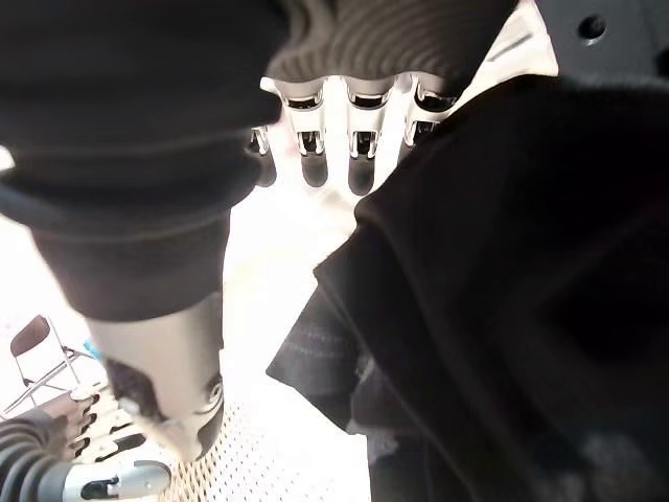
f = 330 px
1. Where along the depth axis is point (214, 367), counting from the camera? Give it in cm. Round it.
9 centimetres
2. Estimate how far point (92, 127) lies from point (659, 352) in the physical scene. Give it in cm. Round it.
12 centimetres
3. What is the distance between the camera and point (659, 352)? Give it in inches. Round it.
3 inches
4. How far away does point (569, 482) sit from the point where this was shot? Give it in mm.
74 millimetres
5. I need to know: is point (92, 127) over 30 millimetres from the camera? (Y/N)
Y
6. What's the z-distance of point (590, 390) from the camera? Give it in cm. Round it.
8 centimetres
